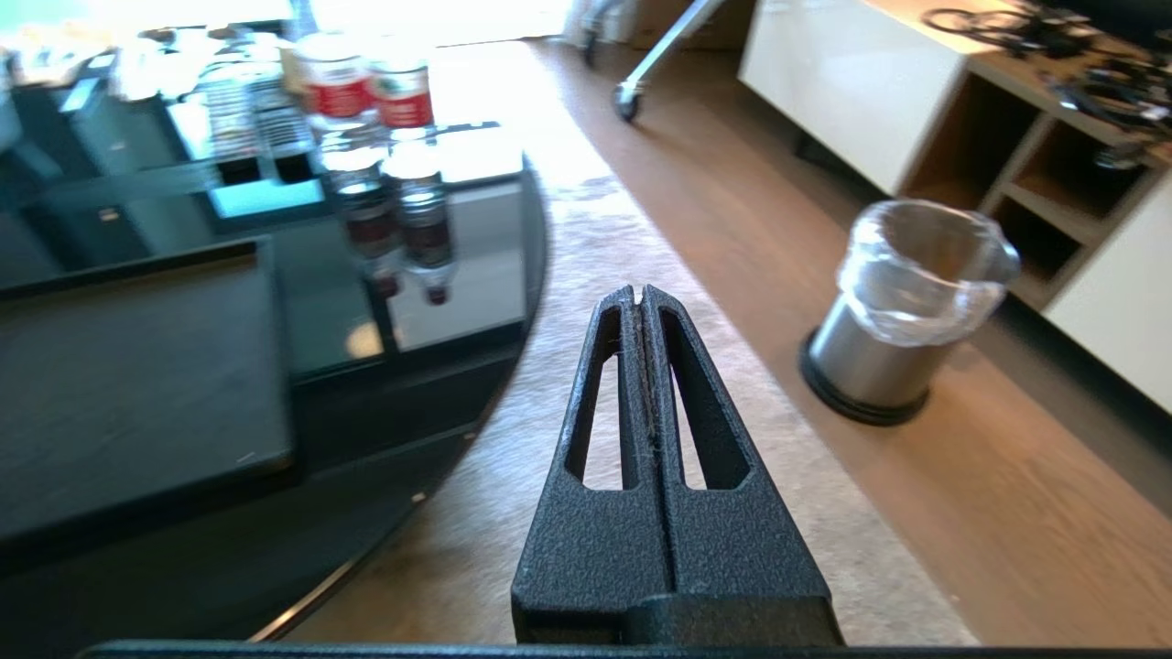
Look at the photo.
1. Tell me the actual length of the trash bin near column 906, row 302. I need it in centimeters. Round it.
That's around 37cm.
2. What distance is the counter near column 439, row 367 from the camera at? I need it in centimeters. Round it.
That's 47cm.
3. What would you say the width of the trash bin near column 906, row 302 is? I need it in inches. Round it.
Just about 8in.
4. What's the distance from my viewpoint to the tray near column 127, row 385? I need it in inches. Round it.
Somewhere near 17in.
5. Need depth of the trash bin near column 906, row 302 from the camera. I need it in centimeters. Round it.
82cm, roughly.
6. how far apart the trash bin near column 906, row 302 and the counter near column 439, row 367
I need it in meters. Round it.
Approximately 0.66m.
